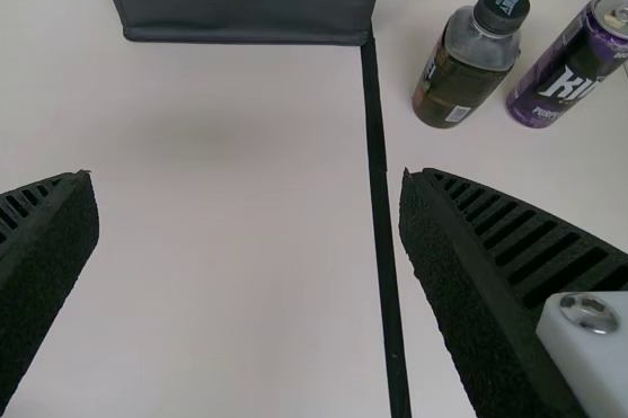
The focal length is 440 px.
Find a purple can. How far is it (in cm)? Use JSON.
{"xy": [576, 65], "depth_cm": 39.9}
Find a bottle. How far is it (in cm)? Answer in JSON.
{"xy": [468, 58], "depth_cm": 38.7}
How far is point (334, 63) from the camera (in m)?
0.532
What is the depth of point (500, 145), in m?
0.488
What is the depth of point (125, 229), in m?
0.443
